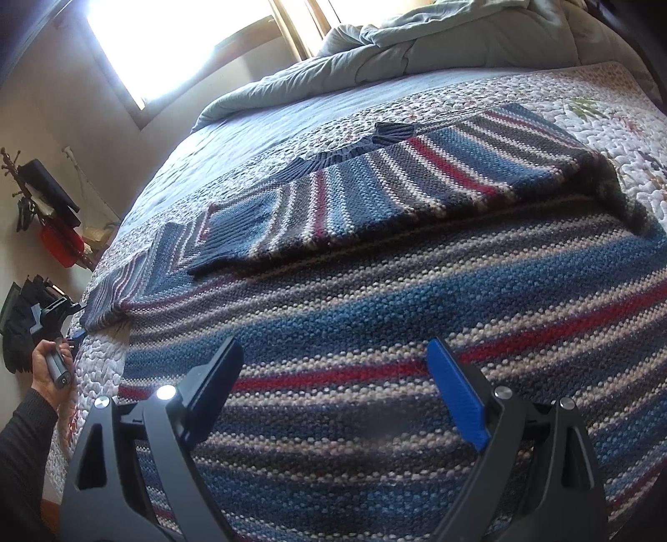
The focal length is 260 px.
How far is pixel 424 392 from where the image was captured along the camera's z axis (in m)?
0.097

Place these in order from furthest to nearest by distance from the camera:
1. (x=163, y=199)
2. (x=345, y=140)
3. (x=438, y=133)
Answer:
(x=163, y=199)
(x=345, y=140)
(x=438, y=133)

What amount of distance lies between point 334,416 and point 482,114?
324mm

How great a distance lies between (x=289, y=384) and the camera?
4.87 inches

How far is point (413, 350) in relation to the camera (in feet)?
0.367

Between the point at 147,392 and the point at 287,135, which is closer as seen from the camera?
the point at 147,392

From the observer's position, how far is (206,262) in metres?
0.219

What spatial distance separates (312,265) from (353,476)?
131 mm

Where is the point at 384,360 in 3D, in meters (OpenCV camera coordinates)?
(0.023, 0.040, 0.114)

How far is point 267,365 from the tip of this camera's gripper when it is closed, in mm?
44

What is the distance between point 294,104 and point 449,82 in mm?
493

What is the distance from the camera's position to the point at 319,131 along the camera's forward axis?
41.6 cm

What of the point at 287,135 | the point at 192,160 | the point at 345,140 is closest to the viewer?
the point at 345,140

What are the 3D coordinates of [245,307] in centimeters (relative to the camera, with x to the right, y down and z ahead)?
(-6.4, 2.4, 17.3)

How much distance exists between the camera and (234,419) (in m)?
0.121

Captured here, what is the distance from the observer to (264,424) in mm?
113

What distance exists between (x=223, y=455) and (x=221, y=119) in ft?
4.210

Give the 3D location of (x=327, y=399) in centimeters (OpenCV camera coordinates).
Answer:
(-0.4, 5.9, 11.1)

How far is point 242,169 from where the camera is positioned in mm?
463

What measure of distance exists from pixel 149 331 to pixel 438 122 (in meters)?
0.402

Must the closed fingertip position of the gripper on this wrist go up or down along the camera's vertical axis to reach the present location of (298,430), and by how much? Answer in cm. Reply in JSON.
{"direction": "down", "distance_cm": 3.8}

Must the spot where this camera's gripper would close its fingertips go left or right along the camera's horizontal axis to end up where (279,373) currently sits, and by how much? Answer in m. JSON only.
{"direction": "left", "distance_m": 0.032}

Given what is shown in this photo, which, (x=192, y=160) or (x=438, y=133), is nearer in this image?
(x=438, y=133)

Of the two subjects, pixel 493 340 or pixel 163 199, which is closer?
pixel 493 340

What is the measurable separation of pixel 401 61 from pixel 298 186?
538 mm

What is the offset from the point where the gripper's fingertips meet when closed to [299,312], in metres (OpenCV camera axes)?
(-0.023, -0.013, 0.023)

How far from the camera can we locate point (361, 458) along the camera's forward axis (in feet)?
0.290
